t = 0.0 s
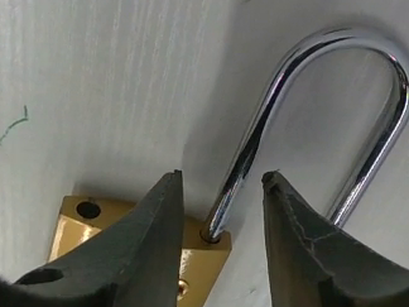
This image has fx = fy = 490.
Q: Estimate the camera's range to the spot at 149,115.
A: The camera is 5.9 inches from the spot at 149,115.
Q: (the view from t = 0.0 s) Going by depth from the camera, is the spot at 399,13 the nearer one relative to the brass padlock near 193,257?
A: yep
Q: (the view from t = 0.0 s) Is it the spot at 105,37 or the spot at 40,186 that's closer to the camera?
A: Pretty sure it's the spot at 105,37.
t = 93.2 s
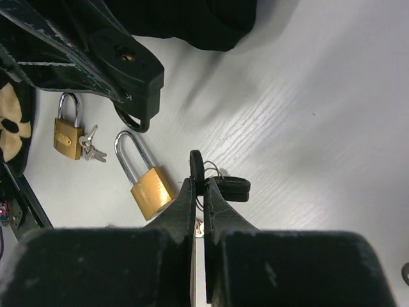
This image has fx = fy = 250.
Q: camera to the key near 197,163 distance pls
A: Looks like 5.6 inches.
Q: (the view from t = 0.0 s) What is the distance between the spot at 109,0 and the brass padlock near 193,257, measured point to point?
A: 3.3 inches or so.
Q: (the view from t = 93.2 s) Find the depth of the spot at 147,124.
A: Maybe 8.1 inches.
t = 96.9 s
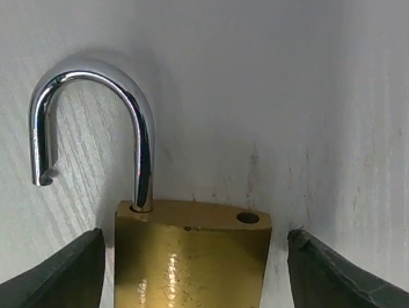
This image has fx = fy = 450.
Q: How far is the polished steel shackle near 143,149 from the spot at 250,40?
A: I get 1.7 inches.
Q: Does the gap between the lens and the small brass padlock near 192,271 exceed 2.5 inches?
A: yep
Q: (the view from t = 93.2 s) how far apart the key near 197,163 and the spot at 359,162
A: 5.1 inches
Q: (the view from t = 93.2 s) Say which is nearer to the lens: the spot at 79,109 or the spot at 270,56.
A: Should be the spot at 270,56.
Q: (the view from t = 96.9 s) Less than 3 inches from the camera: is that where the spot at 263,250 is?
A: nope
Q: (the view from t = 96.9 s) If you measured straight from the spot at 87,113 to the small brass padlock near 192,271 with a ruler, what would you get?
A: Roughly 2.3 inches in a straight line.
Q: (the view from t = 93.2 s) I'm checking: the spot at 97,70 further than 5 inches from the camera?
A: yep
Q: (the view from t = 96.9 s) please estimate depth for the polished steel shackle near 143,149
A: Estimated at 5.3 inches.
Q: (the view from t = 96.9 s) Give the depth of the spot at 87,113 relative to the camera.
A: Close to 5.4 inches.
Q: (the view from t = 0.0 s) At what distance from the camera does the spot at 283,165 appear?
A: The depth is 6.3 inches.
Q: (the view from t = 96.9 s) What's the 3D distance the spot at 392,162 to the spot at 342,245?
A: Estimated: 1.3 inches.
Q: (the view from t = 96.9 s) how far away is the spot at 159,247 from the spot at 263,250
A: Around 1.3 inches.
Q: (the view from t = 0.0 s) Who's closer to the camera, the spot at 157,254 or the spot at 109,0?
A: the spot at 157,254
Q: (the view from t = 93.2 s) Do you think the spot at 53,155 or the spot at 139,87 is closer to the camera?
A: The spot at 139,87, by the look of it.
